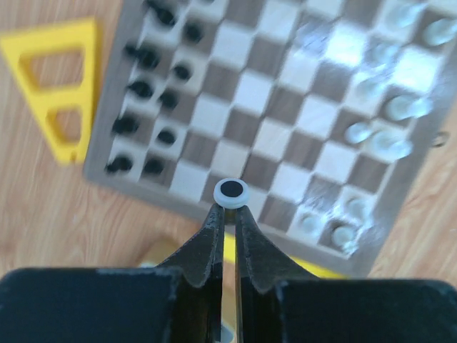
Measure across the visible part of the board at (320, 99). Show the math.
Real size ≈ 28.4 cm
Edge pixels: (118, 25), (432, 141)
Apparent size = √((432 - 118)² + (141 - 25)²) = 335 px
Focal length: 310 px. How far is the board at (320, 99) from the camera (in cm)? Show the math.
Distance from the camera = focal length × real size / apparent size = 310 × 28.4 / 335 = 26.3 cm
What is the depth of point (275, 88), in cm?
26.0
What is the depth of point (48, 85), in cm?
30.2
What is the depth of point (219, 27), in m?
0.25
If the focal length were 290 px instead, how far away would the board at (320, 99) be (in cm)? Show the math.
Distance from the camera = focal length × real size / apparent size = 290 × 28.4 / 335 = 24.6 cm
